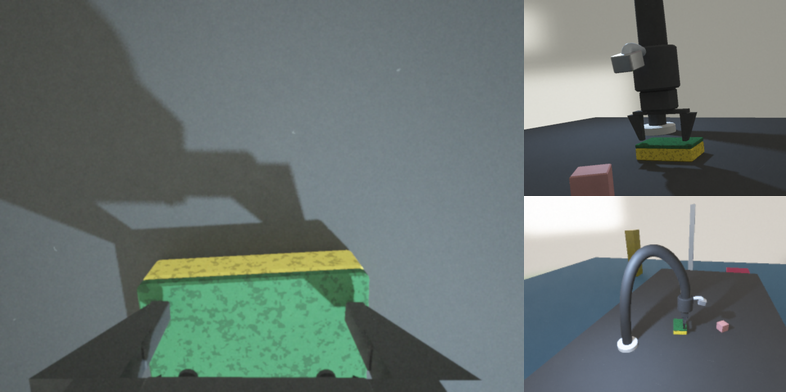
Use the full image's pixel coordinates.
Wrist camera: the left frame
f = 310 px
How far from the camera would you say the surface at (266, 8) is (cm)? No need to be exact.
13 cm
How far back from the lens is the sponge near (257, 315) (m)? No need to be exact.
0.13 m
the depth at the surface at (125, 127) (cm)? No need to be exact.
14 cm
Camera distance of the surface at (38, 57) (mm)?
131 mm
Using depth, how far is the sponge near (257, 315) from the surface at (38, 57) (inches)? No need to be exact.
6 in
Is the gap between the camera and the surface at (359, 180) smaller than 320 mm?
yes
